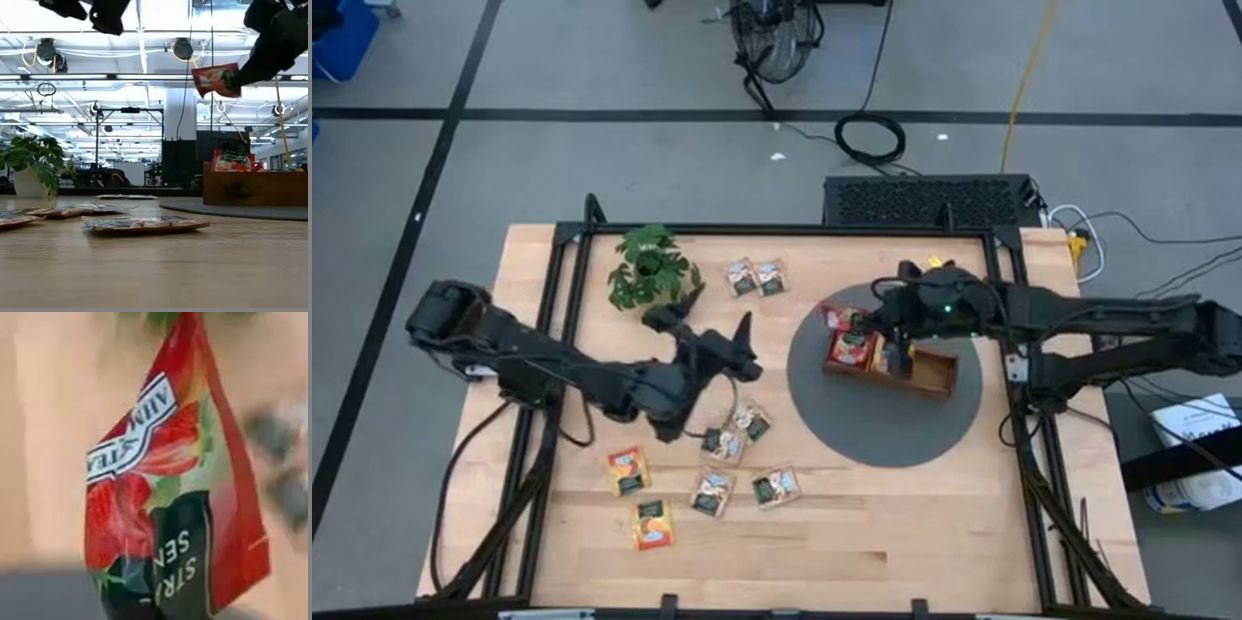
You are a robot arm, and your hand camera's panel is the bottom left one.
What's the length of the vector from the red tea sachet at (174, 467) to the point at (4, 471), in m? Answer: 0.270 m
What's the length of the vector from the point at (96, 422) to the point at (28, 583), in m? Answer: 0.136 m
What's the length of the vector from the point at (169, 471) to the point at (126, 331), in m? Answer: 0.376 m
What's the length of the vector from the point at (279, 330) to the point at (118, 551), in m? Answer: 0.430 m
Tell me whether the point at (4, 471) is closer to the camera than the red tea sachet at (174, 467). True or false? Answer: False
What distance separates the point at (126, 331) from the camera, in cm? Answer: 46.4 cm
